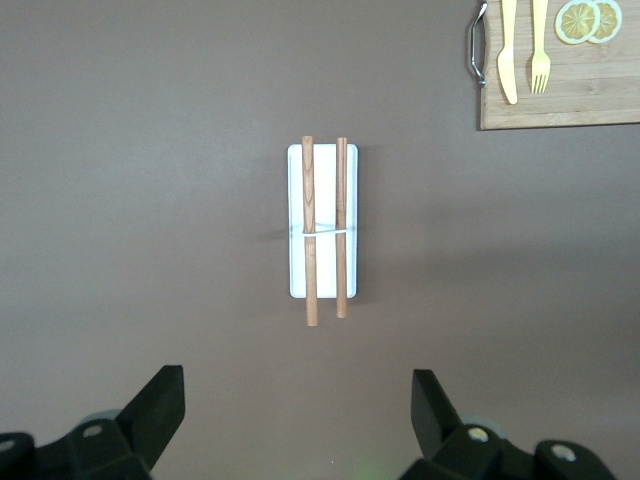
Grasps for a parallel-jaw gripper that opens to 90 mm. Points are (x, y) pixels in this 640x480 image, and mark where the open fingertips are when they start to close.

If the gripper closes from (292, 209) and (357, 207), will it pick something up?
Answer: Yes

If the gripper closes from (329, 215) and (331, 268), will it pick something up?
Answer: Yes

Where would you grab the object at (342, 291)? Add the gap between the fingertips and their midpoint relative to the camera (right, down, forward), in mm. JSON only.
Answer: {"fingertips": [[296, 232], [353, 231]], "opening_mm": 75, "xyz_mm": [2, -16, 514]}

